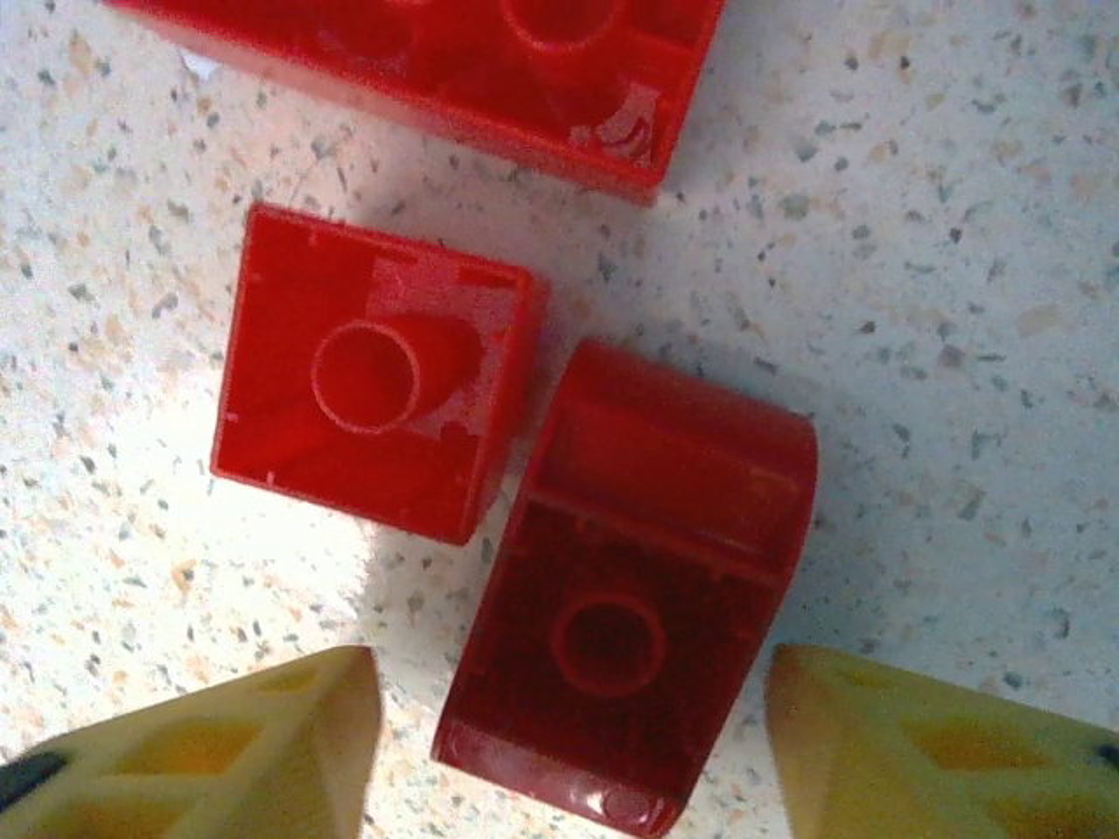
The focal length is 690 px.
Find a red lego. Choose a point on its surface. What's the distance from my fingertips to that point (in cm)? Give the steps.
Where the fingertips would meet: pixel (572, 680), depth ≈ 9.3 cm
Red lego: pixel (658, 525), depth ≈ 7.8 cm
Forward = object depth − fingertip depth = 7.8 − 9.3 = -1.5 cm
Right of the fingertips ≈ 1.0 cm
Down from the fingertips ≈ -2.3 cm
Total distance = √(forward² + right² + down²) = √((-1.5)² + 1.0² + (-2.3)²) = 2.9 cm
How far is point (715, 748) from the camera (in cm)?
10.5
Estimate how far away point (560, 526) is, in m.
0.08
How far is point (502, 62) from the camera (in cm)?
6.9
